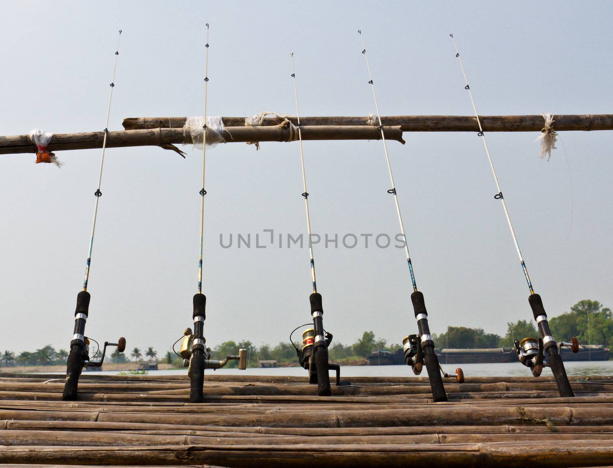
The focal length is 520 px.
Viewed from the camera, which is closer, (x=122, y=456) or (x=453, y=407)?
(x=122, y=456)

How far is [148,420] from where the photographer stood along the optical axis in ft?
13.7

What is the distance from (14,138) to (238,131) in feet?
12.3

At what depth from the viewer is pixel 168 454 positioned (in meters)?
3.27

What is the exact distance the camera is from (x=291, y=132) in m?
8.96

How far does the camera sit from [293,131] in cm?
897

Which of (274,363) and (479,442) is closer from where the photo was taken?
(479,442)

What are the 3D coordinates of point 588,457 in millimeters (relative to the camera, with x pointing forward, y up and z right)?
(3315, -1441, 1817)

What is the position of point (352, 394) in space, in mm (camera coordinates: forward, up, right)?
(5756, -1784, 515)

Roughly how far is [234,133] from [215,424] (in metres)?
5.85

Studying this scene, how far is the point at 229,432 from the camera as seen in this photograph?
3.74 metres

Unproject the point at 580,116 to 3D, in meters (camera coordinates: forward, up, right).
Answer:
(9.74, 2.22, 5.16)

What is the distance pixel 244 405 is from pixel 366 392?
5.24ft

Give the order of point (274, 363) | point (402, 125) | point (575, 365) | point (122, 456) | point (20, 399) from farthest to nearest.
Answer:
point (274, 363) > point (575, 365) > point (402, 125) > point (20, 399) > point (122, 456)

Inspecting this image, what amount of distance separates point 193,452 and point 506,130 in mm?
8444

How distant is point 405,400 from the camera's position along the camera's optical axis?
17.4 feet

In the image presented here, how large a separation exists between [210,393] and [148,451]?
2.42 m

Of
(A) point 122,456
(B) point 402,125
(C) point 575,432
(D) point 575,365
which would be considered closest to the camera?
(A) point 122,456

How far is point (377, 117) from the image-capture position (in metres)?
9.45

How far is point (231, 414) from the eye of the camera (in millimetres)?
4461

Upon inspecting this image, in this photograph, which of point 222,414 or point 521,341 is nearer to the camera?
point 222,414

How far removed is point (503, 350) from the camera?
7650 cm

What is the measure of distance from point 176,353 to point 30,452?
10.1 feet
